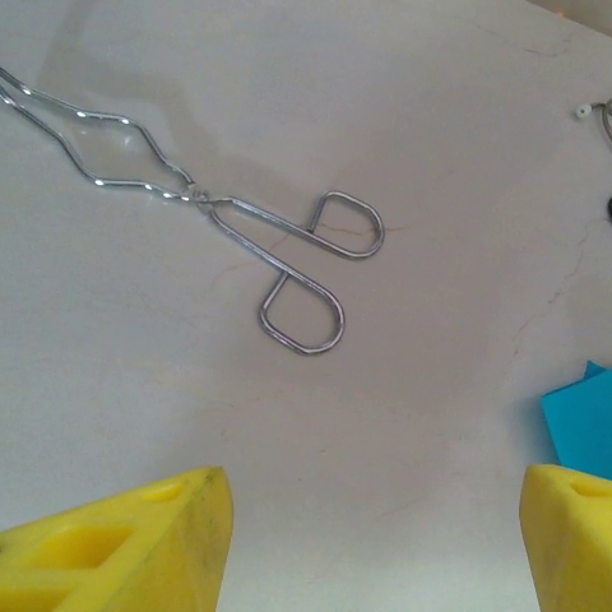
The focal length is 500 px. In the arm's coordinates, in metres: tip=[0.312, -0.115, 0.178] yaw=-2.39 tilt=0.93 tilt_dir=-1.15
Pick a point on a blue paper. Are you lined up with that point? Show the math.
Blue paper: pixel (594, 415)
Where the gripper would land if it went straight down: (236, 511)
Offset right in the picture ≈ 0.212 m
Offset up in the picture ≈ 0.056 m
Picture right, in the arm's axes = (cos(yaw), sin(yaw)) = (cos(-2.39), sin(-2.39)) = (-0.731, -0.683)
Picture up, in the arm's axes = (-sin(yaw), cos(yaw)) = (0.683, -0.731)
Move = offset right × picture right + offset up × picture up = 0.212 × (-0.731, -0.683) + 0.056 × (0.683, -0.731) = (-0.117, -0.186) m
Goal = tip + move = (0.312, -0.115) + (-0.117, -0.186) = (0.195, -0.301) m
Length of the move = √((-0.117)² + (-0.186)²) = 0.220 m
Lined up (within 0.02 m)? 0.220 ≥ 0.02, so no
